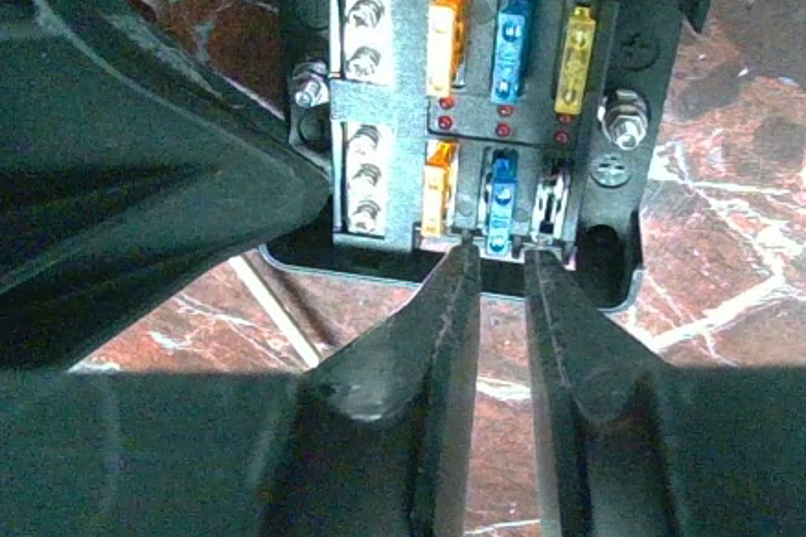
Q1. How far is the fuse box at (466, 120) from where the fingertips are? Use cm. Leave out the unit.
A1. 2.9

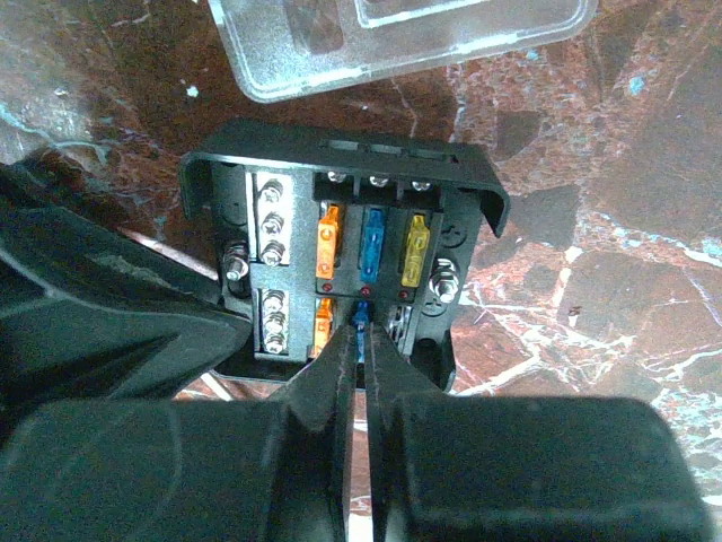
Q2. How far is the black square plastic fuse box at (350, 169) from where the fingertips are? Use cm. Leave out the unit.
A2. 5.8

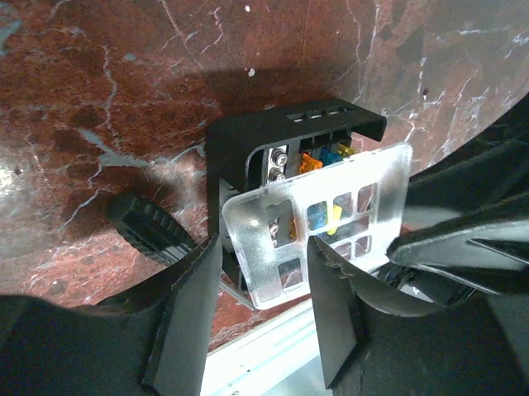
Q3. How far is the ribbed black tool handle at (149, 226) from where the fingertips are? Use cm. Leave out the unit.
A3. 4.6

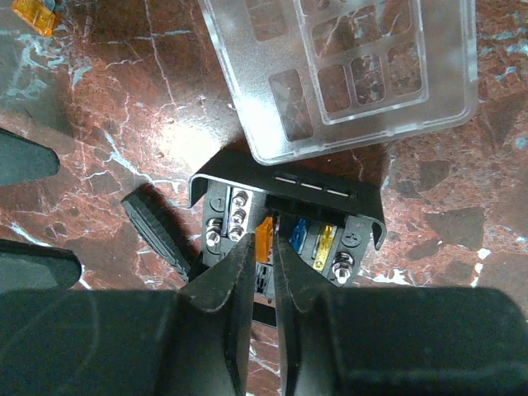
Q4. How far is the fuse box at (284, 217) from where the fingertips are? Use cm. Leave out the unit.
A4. 1.7

